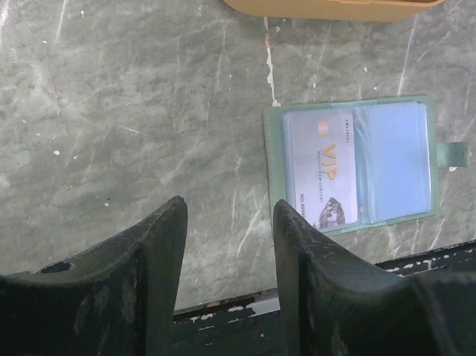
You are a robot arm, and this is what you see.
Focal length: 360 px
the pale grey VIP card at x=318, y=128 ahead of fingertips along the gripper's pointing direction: 4 inches
